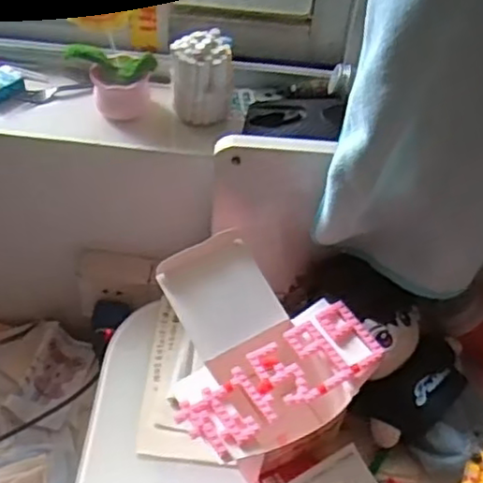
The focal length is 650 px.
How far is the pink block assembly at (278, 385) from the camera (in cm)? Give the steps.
Edges: (192, 436), (371, 336)
Real size ≈ 16.9 cm
Size in the image = √((371 − 192)² + (436 − 336)²) = 205 px
Depth = focal length × real size / size in the image = 650 × 16.9 / 205 = 53.6 cm
